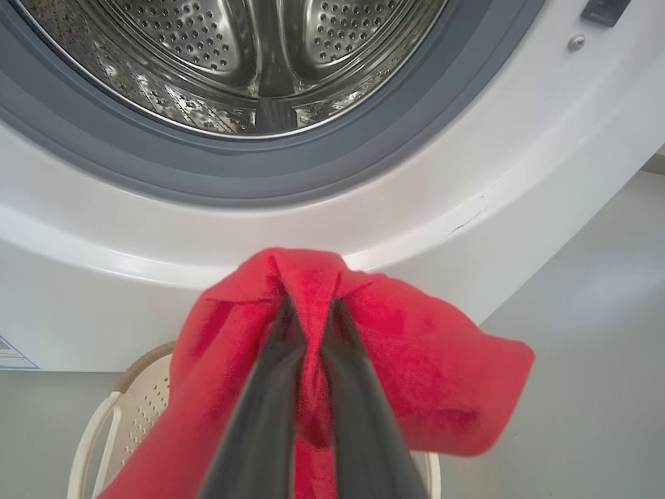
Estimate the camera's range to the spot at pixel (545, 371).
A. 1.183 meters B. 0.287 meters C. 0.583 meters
C
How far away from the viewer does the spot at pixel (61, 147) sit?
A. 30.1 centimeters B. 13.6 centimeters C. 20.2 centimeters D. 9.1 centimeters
C
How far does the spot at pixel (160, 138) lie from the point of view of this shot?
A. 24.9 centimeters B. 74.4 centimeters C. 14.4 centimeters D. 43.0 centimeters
A
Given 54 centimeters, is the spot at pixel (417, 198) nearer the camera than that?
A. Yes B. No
A
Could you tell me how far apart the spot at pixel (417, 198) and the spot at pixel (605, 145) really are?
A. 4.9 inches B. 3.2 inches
A
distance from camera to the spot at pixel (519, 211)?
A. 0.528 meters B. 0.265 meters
B
